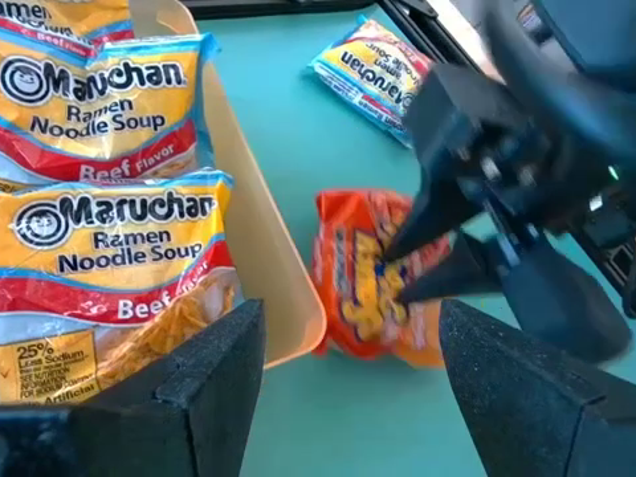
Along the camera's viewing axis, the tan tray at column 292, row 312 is 23.5 cm out.
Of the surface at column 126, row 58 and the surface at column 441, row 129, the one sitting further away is the surface at column 126, row 58.
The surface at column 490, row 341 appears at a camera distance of 8.1 cm.
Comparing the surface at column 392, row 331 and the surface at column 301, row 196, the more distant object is the surface at column 301, row 196.
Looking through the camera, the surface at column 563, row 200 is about 21.1 cm away.
